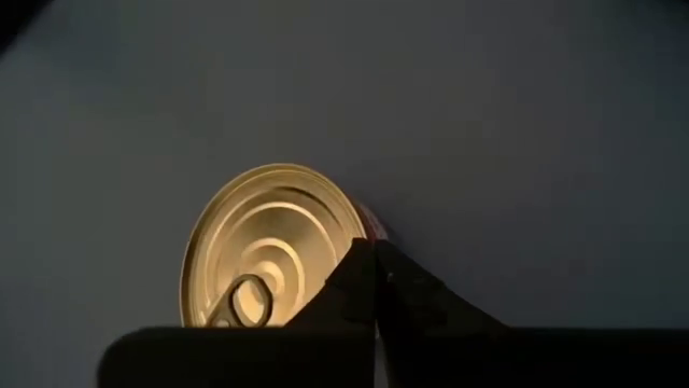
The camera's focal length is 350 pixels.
Of the two, the point at x=403, y=111 and the point at x=231, y=299, which one is farther back?
Farther: the point at x=403, y=111
Is the point at x=547, y=21 more remote from the camera than the point at x=412, y=21?
Nope
Camera-to-point at x=449, y=238 range?
It's 14.9 cm away.
dist the point at x=403, y=111 to the point at x=412, y=21?
Straight line: 5.1 cm.
Let me know the depth of the point at x=380, y=152.
The depth is 17.2 cm.
